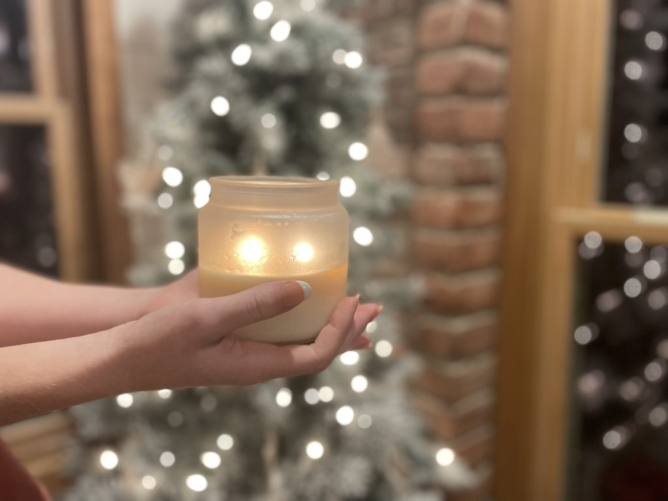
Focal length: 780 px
Query: To grasp the glass candle jar at <275, 248>, what opening width is needed? Give it in m. Return JSON.
Result: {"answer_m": 0.108}
Query: Determine the length of the jar rim. Give it in m. Return JSON.
Result: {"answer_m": 0.085}
Query: How far back from the lens is the jar rim? Give it in m. Return JSON.
Result: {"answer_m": 0.521}
